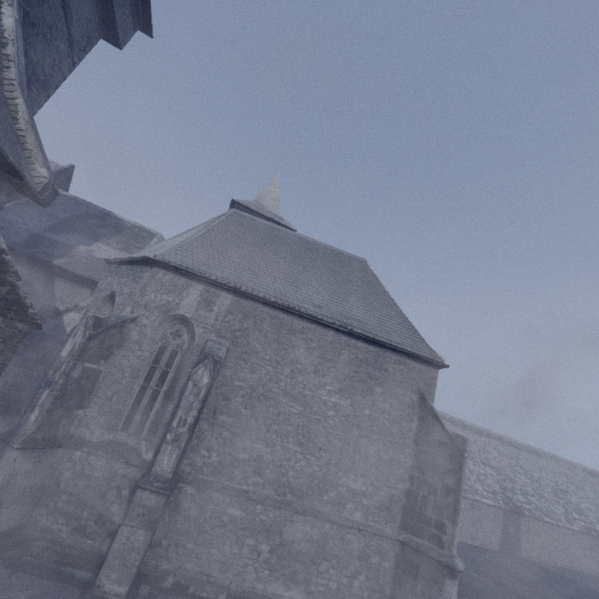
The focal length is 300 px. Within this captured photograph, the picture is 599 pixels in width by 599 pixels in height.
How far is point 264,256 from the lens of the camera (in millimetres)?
11919

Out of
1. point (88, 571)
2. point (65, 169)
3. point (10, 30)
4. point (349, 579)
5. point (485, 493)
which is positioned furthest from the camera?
point (485, 493)

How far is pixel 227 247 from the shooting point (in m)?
11.6

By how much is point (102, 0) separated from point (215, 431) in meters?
12.8

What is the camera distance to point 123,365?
28.2ft

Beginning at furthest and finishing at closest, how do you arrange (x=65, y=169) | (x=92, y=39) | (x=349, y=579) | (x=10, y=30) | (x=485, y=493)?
(x=485, y=493), (x=65, y=169), (x=92, y=39), (x=349, y=579), (x=10, y=30)

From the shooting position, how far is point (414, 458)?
9250 millimetres

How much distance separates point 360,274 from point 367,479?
7.79 meters

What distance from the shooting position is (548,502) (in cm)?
2639

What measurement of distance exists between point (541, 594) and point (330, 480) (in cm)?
1722

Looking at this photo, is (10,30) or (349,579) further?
(349,579)

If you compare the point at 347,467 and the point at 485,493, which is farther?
the point at 485,493

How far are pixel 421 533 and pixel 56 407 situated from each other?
32.8ft

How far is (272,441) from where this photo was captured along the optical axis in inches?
343

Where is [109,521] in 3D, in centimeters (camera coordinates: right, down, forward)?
(-462, 539, 741)

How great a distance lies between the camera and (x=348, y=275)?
42.5 ft

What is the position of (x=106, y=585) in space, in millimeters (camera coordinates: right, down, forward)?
(-3895, 5766, 6157)

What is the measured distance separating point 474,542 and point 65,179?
35.7 meters

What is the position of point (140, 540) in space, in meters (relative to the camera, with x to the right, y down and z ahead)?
(-3.39, 5.12, 6.48)

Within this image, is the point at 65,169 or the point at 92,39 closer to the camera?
the point at 92,39

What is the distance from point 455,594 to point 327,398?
17.9 feet

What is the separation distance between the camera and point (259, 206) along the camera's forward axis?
20.1 m

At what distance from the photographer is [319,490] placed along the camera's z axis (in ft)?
28.1
